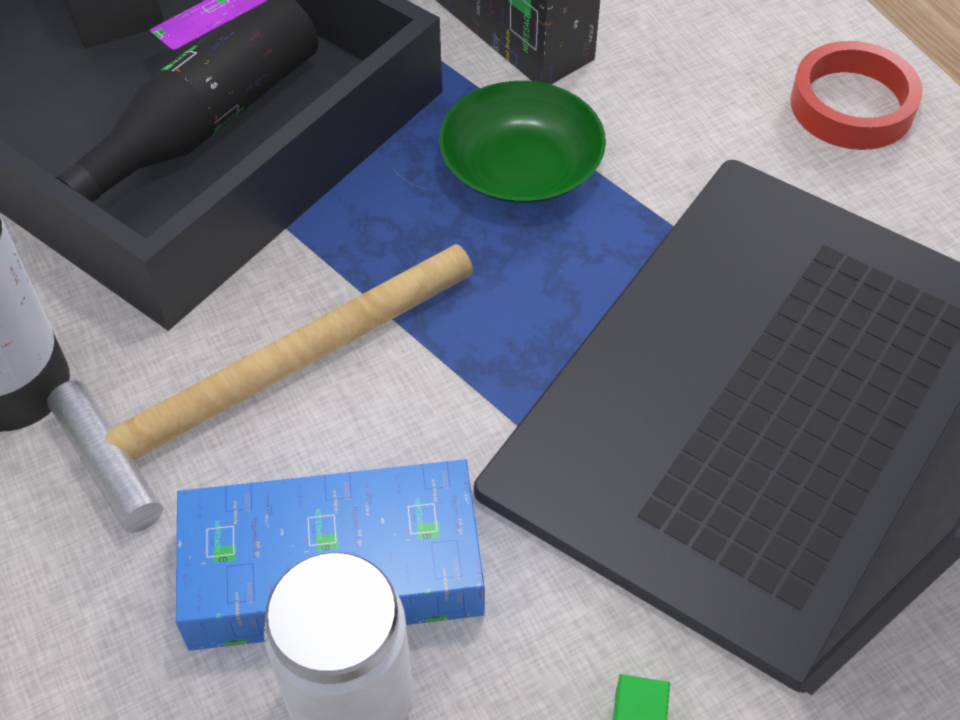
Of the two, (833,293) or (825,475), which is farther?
(833,293)

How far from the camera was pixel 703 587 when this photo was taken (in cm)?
76.8

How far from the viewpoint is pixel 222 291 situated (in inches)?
35.93

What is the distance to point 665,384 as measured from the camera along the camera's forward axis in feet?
2.795

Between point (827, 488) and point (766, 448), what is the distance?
45 mm

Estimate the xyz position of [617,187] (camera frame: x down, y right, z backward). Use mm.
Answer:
(-129, 103, -968)

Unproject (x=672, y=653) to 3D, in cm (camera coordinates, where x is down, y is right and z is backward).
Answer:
(17.2, 11.3, -75.7)

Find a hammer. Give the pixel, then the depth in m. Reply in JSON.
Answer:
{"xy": [230, 387], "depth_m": 0.837}

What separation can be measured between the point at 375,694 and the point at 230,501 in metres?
0.167

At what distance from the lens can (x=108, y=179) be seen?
925mm

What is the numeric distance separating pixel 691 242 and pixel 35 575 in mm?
492

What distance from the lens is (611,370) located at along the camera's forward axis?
33.79 inches

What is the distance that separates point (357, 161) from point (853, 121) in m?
0.376

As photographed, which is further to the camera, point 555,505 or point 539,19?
point 539,19

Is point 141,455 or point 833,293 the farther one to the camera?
point 833,293

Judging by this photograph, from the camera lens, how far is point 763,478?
2.656ft

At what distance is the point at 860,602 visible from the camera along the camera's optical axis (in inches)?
27.66

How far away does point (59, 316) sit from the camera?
90.0 cm

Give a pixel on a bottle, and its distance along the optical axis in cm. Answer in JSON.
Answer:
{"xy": [198, 94], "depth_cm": 94.7}
